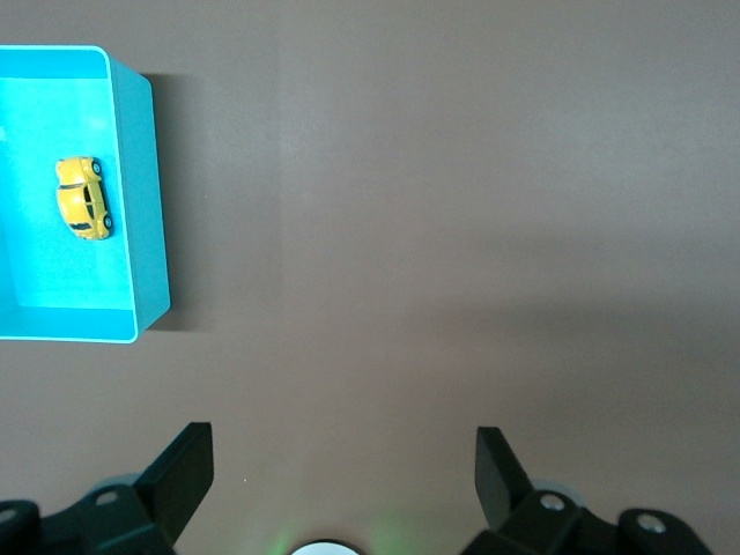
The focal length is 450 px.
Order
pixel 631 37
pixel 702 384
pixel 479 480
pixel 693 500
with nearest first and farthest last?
pixel 479 480 < pixel 631 37 < pixel 702 384 < pixel 693 500

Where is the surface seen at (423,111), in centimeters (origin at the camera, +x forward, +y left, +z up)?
(54.5, -6.1, 20.9)

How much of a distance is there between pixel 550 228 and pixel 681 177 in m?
0.17

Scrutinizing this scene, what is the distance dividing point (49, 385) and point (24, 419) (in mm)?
71

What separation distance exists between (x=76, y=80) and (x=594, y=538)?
695mm

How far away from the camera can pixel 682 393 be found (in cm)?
61.0

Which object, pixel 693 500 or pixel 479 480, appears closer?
pixel 479 480

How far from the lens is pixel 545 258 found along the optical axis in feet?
1.90

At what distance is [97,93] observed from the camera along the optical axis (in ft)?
1.83

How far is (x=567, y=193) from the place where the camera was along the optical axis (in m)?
0.56

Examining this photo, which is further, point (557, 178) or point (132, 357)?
point (132, 357)

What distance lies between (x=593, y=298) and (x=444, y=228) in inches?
8.62

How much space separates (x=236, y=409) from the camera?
0.65 metres

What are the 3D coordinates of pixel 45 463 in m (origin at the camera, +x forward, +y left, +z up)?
(0.679, 0.502, -0.276)

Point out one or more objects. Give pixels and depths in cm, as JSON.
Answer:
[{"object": "car", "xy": [83, 198], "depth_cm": 55.3}, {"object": "bin", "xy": [141, 208], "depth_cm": 53.1}]

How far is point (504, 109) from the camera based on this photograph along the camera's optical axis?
0.54m

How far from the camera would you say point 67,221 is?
557mm

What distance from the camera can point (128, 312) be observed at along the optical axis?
611 millimetres
